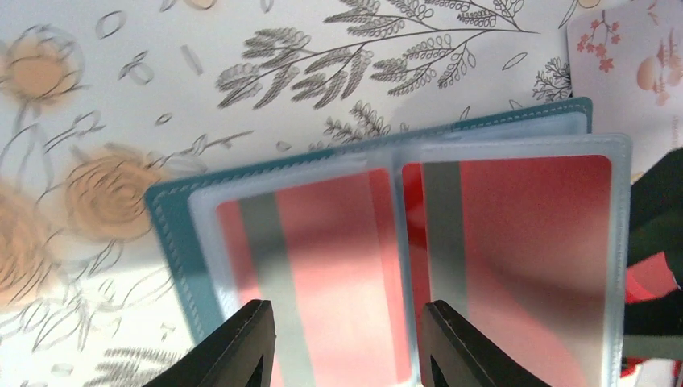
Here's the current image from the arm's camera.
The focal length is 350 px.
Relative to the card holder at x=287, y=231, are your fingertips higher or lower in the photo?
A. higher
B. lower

B

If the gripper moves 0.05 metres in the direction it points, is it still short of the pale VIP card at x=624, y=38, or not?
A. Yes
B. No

A

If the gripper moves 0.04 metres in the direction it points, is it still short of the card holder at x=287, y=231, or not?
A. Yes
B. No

B

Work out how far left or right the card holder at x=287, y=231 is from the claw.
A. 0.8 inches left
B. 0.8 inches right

A

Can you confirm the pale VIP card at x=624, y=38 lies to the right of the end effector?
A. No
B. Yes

B

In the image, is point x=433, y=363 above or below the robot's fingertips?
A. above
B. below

B

